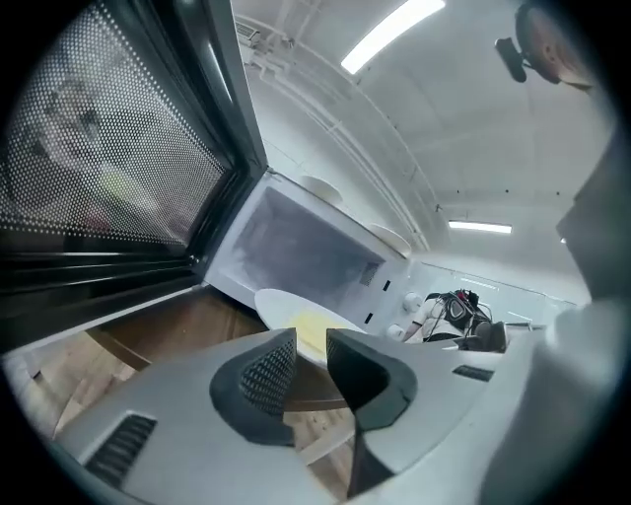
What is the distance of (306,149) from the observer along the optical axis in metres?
2.116

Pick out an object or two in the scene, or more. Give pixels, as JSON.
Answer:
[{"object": "plate", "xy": [295, 314]}]

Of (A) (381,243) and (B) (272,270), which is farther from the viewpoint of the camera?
(B) (272,270)

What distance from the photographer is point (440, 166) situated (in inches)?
82.96

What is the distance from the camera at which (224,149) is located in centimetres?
12.8

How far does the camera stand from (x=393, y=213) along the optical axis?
123.84 inches

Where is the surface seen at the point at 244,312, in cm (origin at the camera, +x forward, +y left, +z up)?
(25.1, 13.3, -11.2)

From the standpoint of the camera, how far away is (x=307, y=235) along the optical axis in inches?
20.10

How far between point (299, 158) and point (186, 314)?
2500 mm

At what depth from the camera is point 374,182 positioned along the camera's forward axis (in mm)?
2433

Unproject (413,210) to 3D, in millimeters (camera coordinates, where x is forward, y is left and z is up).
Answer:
(2926, -2202, 942)

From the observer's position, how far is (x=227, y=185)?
17.7 centimetres

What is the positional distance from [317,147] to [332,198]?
100.25 inches

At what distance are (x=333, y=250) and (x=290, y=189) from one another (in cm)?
31.1

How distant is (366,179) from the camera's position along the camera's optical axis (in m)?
2.683

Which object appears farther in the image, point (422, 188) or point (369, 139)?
point (422, 188)

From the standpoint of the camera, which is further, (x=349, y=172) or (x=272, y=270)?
(x=349, y=172)

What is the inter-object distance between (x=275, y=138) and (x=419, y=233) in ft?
11.196
